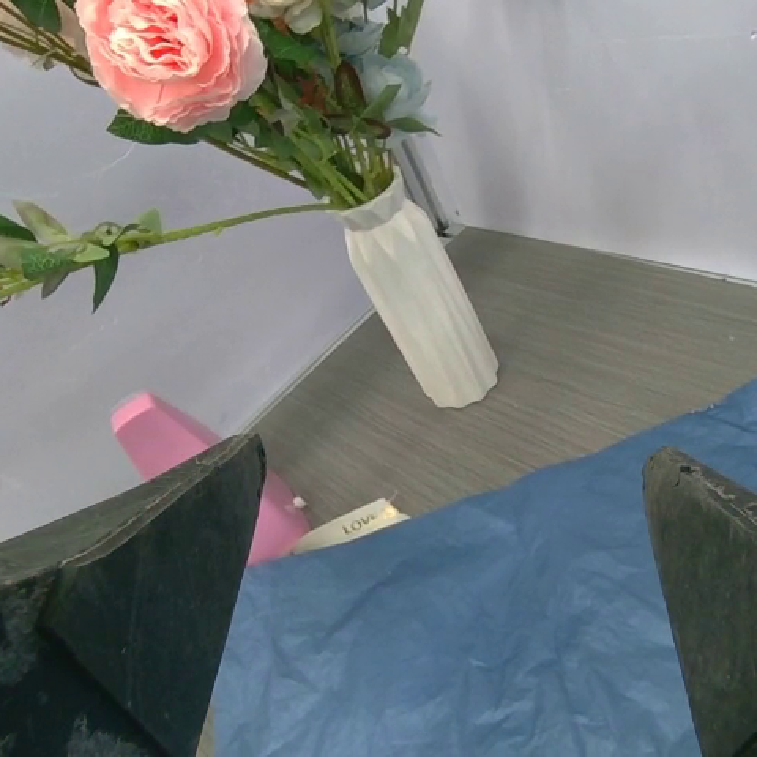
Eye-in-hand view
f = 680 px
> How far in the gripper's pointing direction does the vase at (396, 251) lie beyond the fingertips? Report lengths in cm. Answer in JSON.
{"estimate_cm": 36.5}
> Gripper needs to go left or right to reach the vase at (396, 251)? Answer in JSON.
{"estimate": "left"}
